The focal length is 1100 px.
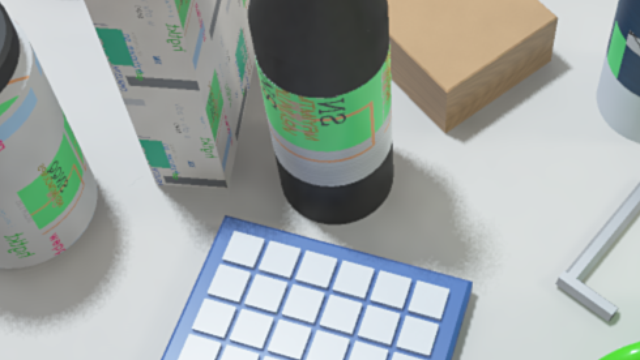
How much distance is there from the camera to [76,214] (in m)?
0.558

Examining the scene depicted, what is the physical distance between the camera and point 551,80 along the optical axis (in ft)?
1.989

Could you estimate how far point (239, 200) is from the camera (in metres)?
0.582

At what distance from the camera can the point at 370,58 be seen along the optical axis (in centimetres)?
46.1

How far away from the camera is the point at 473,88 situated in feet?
1.884

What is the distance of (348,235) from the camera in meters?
0.566

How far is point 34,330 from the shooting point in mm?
553
